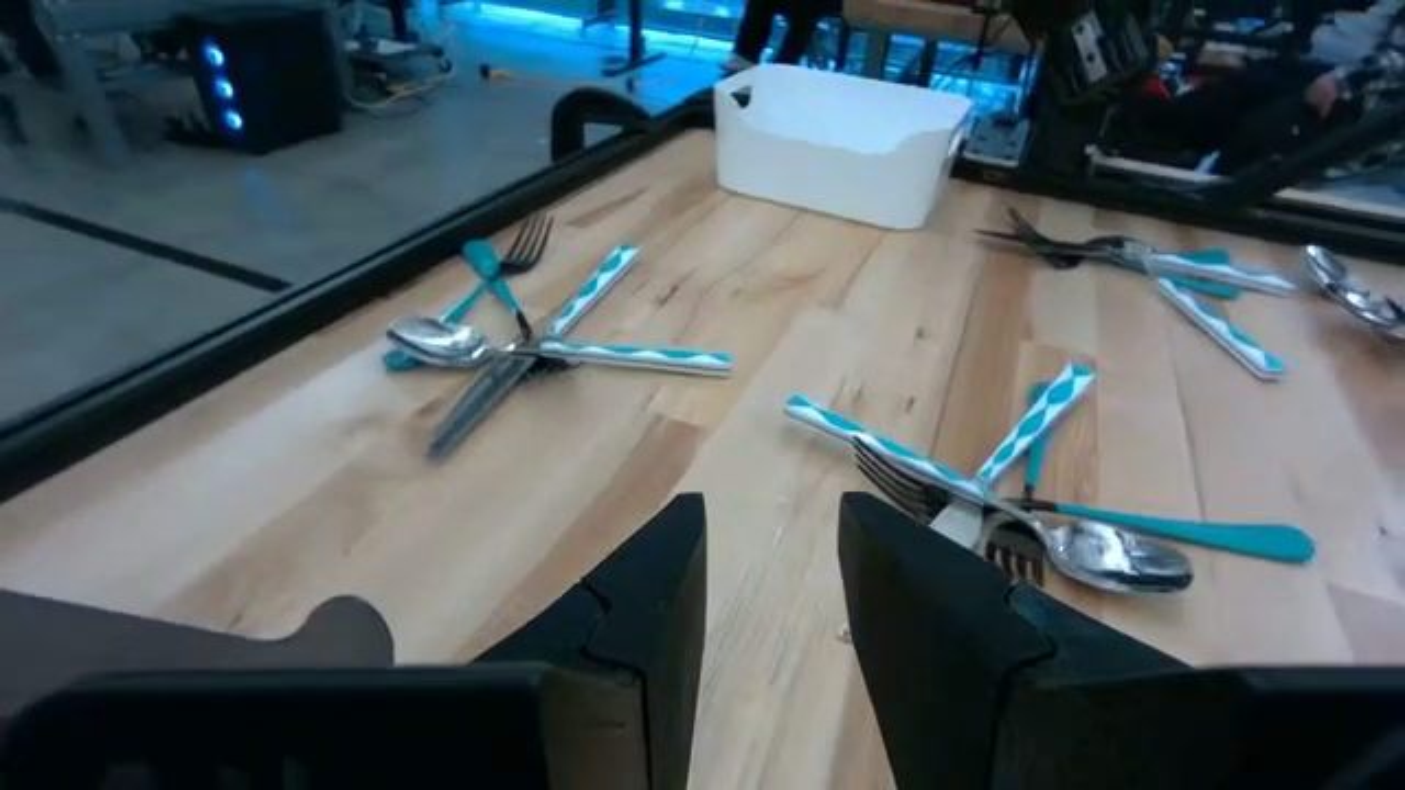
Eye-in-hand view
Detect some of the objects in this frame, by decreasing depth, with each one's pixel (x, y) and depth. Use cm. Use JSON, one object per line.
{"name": "black computer tower", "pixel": [266, 77], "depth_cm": 300.3}
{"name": "white plastic bin", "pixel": [874, 152], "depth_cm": 54.1}
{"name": "teal handled fork", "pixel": [1206, 264], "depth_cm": 53.6}
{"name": "silver spoon", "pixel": [1324, 279], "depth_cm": 52.0}
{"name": "teal handled fork", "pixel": [530, 242], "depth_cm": 49.6}
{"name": "silver spoon", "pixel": [429, 341], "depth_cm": 36.6}
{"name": "silver table knife", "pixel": [501, 376], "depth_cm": 36.3}
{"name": "teal handled spoon", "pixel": [953, 505], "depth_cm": 30.6}
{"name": "teal handled fork", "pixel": [1285, 543], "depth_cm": 30.6}
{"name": "silver table knife", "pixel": [960, 518], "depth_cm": 30.1}
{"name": "silver fork", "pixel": [1008, 543], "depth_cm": 29.5}

